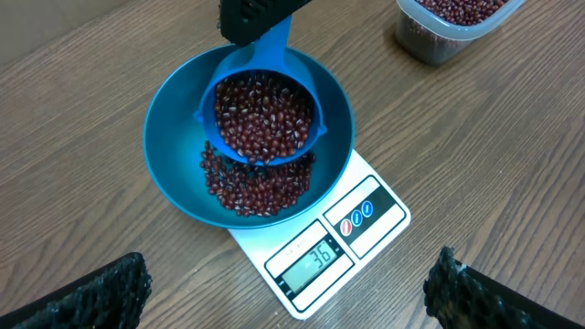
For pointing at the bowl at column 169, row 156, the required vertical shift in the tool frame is down.
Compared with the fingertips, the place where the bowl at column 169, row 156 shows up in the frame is higher.
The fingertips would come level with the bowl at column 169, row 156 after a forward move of 16.2cm.
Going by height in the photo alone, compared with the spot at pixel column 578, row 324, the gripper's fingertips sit higher.
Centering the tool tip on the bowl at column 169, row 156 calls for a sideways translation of 10.6cm left.
